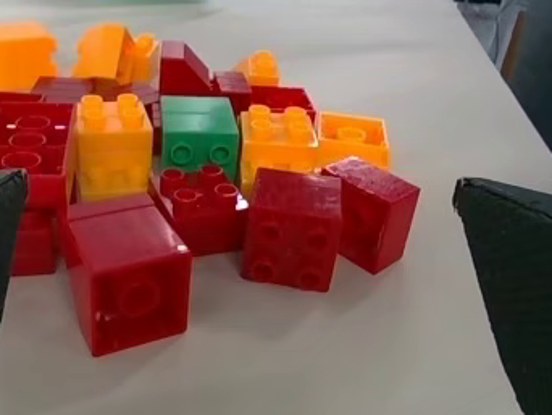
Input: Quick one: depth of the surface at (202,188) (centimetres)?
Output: Estimated at 22.7 cm.
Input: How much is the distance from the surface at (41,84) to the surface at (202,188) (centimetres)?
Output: 11.3 cm or so.
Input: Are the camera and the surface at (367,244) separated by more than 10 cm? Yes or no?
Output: yes
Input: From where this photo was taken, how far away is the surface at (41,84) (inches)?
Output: The camera is 11.2 in from the surface at (41,84).
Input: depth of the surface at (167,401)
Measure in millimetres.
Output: Close to 167 mm.
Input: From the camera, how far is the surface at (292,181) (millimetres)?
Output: It's about 214 mm away.
